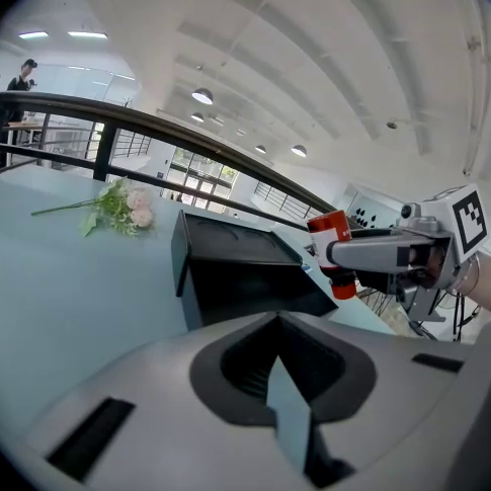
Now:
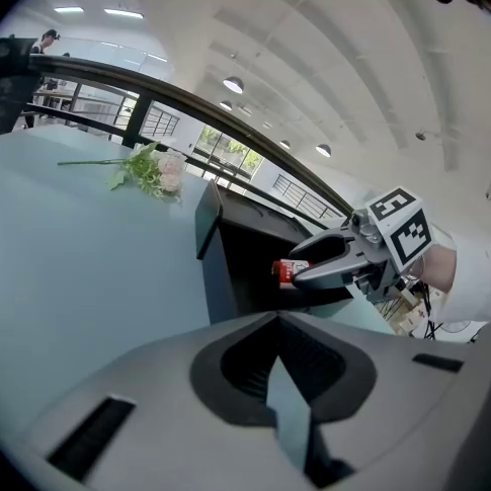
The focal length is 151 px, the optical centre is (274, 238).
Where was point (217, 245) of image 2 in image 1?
[190, 283]
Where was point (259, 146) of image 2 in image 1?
[232, 161]
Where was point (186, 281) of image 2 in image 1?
[169, 321]
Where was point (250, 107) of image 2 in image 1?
[222, 117]
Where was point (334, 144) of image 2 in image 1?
[309, 143]
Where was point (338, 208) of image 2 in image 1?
[318, 209]
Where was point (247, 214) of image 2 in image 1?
[220, 241]
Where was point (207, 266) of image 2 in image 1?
[185, 302]
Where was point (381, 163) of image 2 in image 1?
[356, 156]
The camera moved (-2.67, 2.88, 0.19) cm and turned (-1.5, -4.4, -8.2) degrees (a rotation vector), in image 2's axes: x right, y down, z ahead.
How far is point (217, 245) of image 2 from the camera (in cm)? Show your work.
In image 1: (190, 283)
Lens distortion: too large to triangulate
Depth ≈ 16.4 cm
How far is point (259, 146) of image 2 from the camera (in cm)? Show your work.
In image 1: (232, 161)
Lens distortion: too large to triangulate
Depth ≈ 59.8 cm
